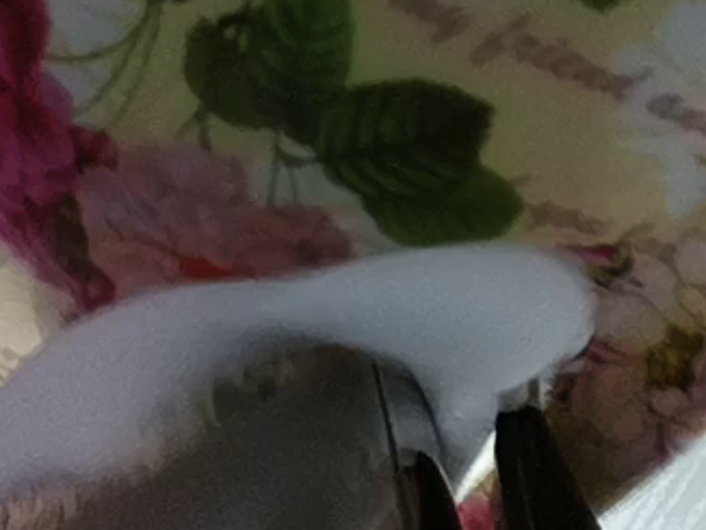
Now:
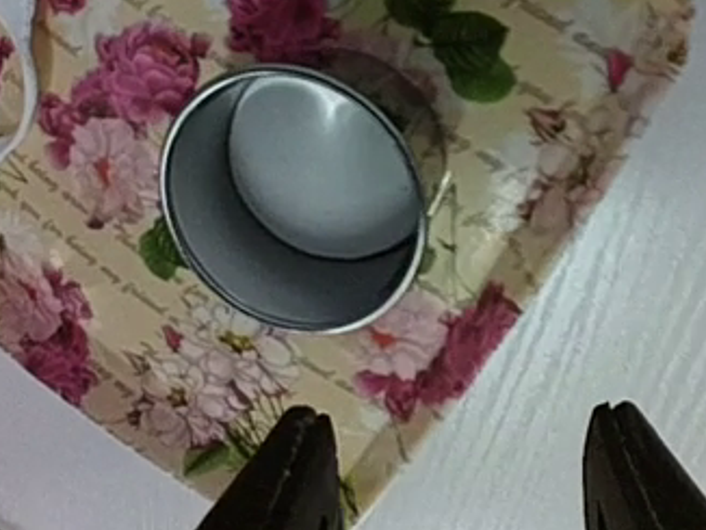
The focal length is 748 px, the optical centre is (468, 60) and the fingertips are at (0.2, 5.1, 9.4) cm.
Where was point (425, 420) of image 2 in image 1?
out of view
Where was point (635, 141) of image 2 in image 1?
out of view
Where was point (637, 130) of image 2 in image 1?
out of view
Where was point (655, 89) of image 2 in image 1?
out of view
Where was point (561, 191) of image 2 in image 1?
[636, 383]
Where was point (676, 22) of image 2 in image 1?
out of view
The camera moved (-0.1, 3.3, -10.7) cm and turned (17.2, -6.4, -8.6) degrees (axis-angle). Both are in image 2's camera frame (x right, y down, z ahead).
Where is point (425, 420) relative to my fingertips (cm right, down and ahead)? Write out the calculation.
Match in image 1: out of view, so can't triangulate
Depth ≈ 18.3 cm
Right of the camera ≈ -1.1 cm
Down from the camera ≈ 9.6 cm
From the fingertips = (right, down, depth) - fingertips = (-1.1, 9.6, 18.3) - (0.2, 5.1, 9.4) = (-1.3, 4.5, 8.9) cm
Is that point where the fingertips would close? no
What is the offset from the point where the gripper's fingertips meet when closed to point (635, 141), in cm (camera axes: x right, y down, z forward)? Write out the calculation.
Match in image 1: out of view, so can't triangulate
Depth ≈ 15.7 cm
Right of the camera = (x - centre x) × depth / focal length = (635 - 468) × 15.7 / 748 = 3.5 cm
Down from the camera = (y - centre y) × depth / focal length = (141 - 60) × 15.7 / 748 = 1.7 cm
From the fingertips = (right, down, depth) - fingertips = (3.5, 1.7, 15.7) - (0.2, 5.1, 9.4) = (3.3, -3.4, 6.3) cm
Is that point where the fingertips would close? no
